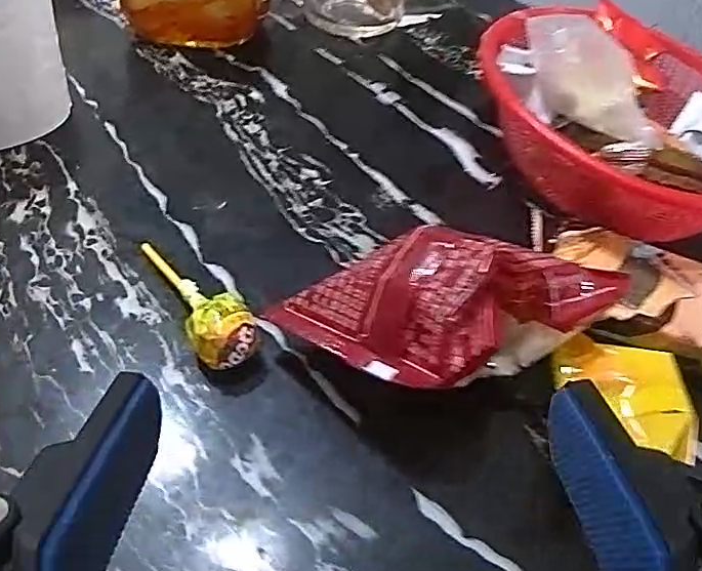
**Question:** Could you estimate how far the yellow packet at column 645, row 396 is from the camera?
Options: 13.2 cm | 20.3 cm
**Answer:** 20.3 cm

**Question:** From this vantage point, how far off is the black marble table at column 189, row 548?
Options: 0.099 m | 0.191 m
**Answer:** 0.191 m

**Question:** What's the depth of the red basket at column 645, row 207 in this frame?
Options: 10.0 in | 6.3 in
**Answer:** 10.0 in

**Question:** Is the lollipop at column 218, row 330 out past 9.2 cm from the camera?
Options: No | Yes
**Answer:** Yes

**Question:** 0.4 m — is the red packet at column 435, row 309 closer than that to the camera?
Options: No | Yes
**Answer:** Yes

